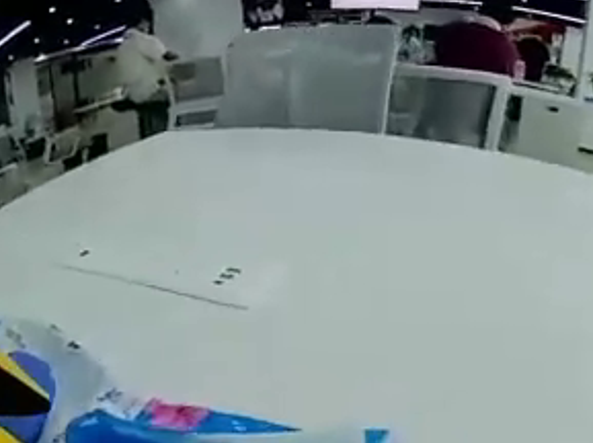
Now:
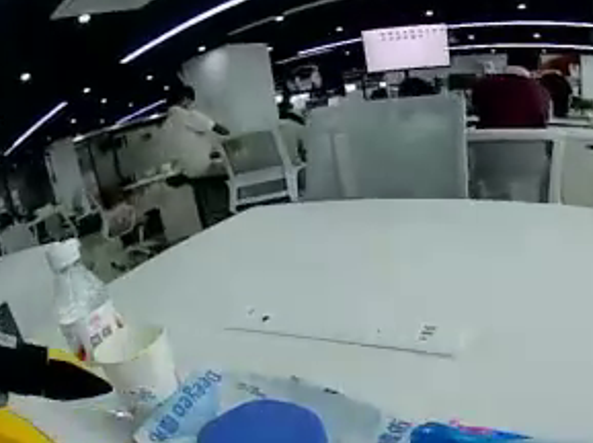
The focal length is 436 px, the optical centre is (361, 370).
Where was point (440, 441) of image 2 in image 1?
[104, 437]
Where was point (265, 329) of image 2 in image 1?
[78, 265]
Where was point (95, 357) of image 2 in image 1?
out of view
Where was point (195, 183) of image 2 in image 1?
[140, 109]
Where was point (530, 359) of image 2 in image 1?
[344, 323]
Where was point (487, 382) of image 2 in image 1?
[271, 348]
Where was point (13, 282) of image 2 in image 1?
out of view
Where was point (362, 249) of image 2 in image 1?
[232, 178]
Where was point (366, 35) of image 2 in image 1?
out of view
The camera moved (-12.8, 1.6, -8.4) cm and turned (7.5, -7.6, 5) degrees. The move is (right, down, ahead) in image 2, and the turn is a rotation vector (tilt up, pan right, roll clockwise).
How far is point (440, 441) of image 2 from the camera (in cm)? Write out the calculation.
In image 1: (104, 437)
Lens distortion: too large to triangulate
Estimated depth ≈ 24.7 cm
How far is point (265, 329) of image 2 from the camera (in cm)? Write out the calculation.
In image 1: (78, 265)
Lens distortion: too large to triangulate
Estimated depth ≈ 50.0 cm
